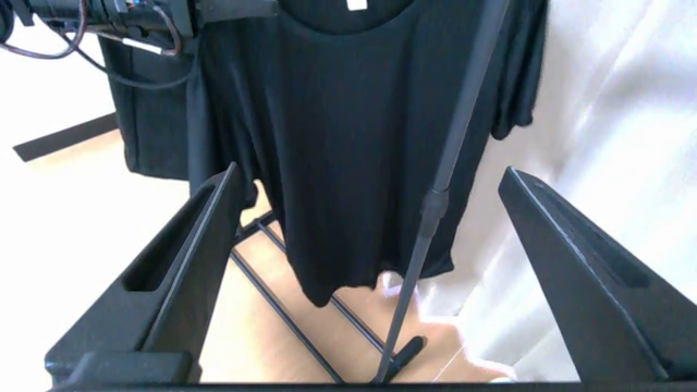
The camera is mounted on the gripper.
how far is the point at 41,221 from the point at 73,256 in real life approximately 0.8 ft
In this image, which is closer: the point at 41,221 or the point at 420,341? the point at 420,341
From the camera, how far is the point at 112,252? approximately 4.3 ft
